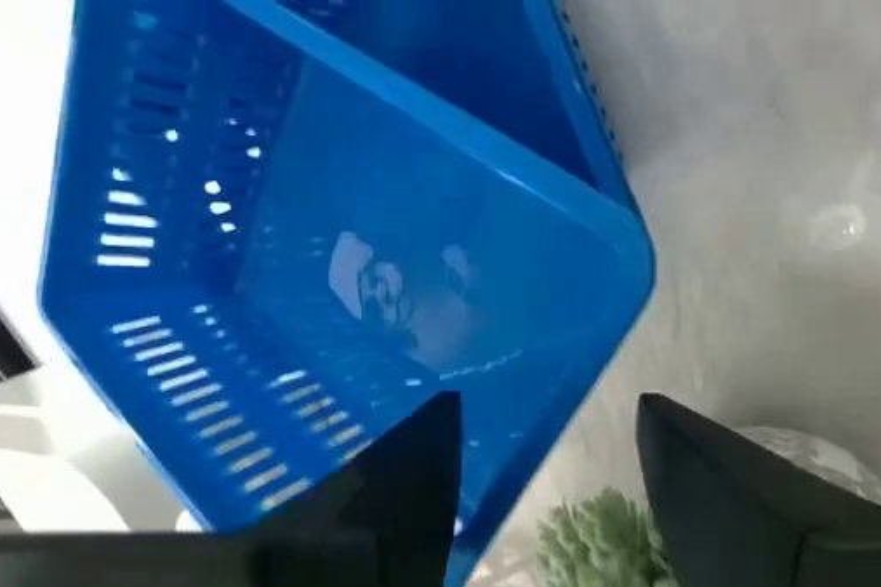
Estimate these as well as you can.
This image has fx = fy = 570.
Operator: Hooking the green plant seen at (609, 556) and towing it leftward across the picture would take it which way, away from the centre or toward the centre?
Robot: toward the centre
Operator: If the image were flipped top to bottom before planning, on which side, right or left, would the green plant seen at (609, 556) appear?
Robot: right
